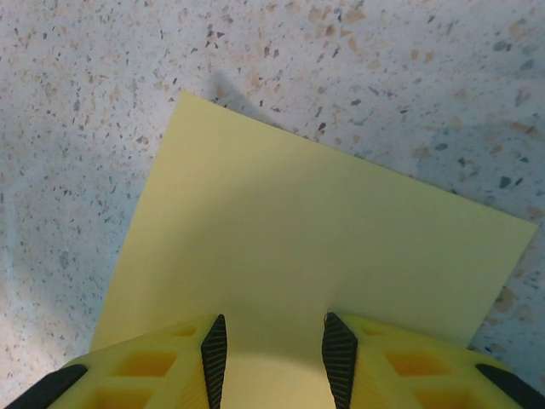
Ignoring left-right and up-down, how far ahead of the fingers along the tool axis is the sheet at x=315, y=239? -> 0.010 meters
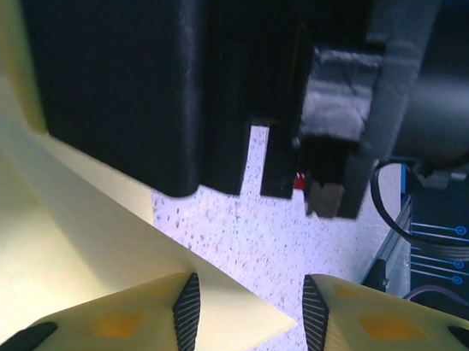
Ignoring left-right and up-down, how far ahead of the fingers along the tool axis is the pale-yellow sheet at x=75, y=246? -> 0.030 meters
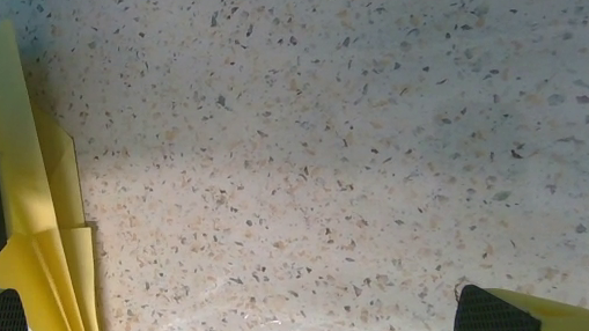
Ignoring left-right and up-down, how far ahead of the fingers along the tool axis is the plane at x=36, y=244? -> 0.093 meters
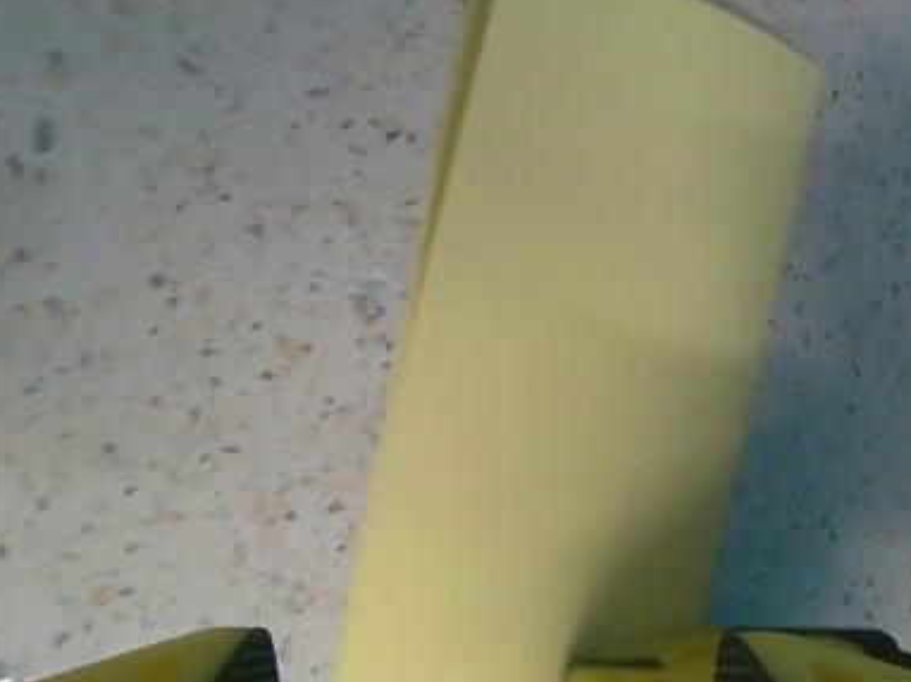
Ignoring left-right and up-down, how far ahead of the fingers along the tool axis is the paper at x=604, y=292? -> 0.124 meters
